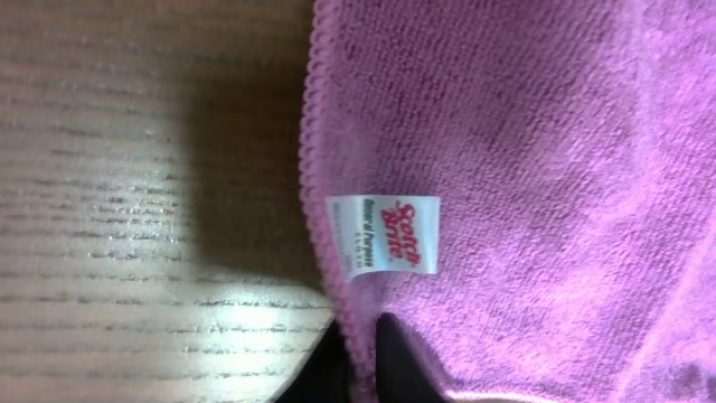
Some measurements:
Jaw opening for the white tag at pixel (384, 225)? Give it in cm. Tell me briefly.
Edge to edge, the white tag at pixel (384, 225) spans 2.1 cm.

